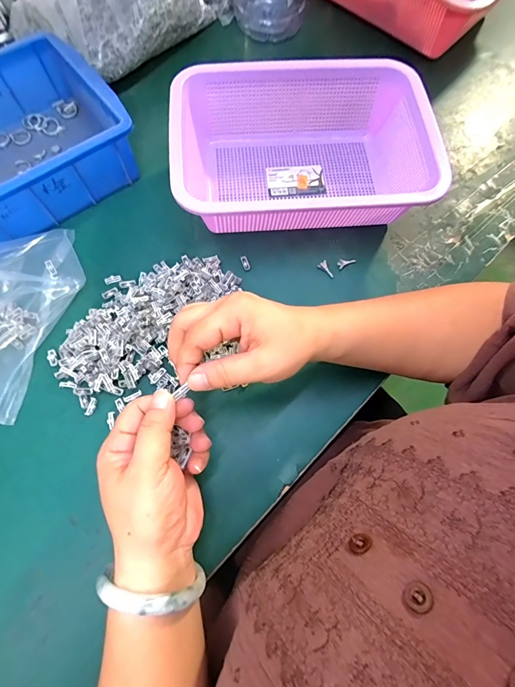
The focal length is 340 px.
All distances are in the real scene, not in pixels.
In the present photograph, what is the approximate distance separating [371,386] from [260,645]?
0.212m

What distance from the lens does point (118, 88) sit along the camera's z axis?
452 mm

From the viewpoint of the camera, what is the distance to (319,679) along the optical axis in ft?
0.508

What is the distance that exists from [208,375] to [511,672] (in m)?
0.201

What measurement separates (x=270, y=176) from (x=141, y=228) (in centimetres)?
16.4

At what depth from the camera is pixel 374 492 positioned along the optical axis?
21.5 centimetres

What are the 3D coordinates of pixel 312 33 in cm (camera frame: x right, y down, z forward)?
(7.9, -44.6, 48.9)

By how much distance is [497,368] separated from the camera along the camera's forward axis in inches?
10.62

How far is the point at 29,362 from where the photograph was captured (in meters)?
0.325

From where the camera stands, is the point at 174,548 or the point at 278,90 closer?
the point at 174,548

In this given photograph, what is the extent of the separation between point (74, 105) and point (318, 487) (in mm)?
517

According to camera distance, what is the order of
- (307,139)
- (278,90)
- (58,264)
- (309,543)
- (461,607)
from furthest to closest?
1. (307,139)
2. (278,90)
3. (58,264)
4. (309,543)
5. (461,607)

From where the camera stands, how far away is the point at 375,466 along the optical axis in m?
0.232

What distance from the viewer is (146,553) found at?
0.664 ft

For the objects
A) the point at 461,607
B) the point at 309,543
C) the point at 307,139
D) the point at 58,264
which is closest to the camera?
the point at 461,607

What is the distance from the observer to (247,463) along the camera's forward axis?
306mm

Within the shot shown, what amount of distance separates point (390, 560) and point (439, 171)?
32.9cm

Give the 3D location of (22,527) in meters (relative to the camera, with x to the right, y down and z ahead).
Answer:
(-0.195, 0.152, 0.282)

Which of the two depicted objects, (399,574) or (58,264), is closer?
(399,574)

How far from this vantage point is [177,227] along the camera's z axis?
0.387 meters

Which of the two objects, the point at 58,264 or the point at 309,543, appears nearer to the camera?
the point at 309,543

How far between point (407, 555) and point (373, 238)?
0.312 meters

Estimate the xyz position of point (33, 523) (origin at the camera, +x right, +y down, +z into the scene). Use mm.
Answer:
(-187, 150, 283)
